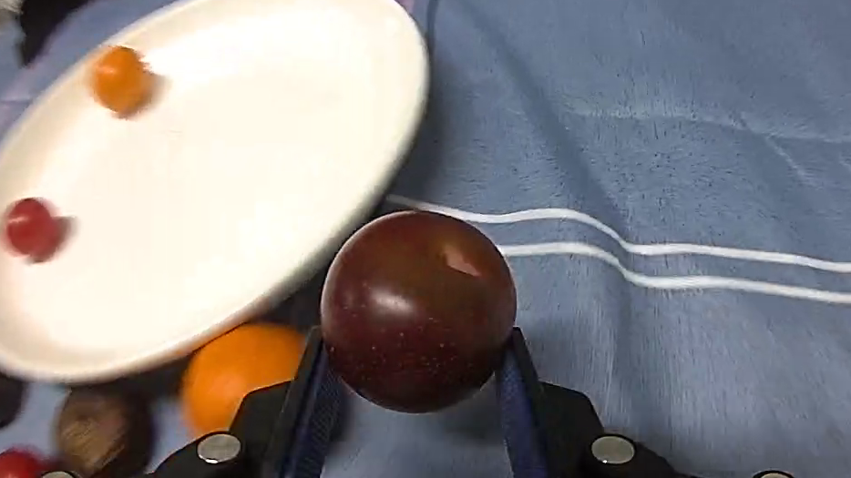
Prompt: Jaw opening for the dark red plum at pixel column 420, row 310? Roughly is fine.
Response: It's about 4 cm across.

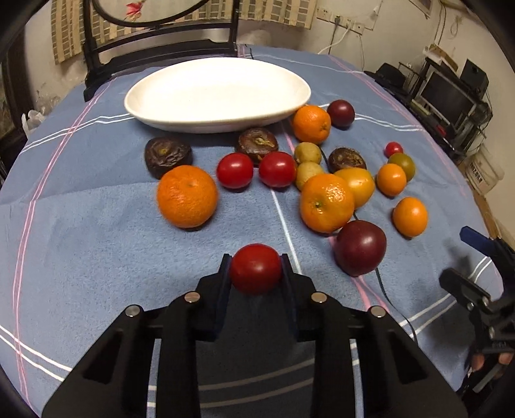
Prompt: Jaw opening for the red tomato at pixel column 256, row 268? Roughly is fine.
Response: It's about 3 cm across.

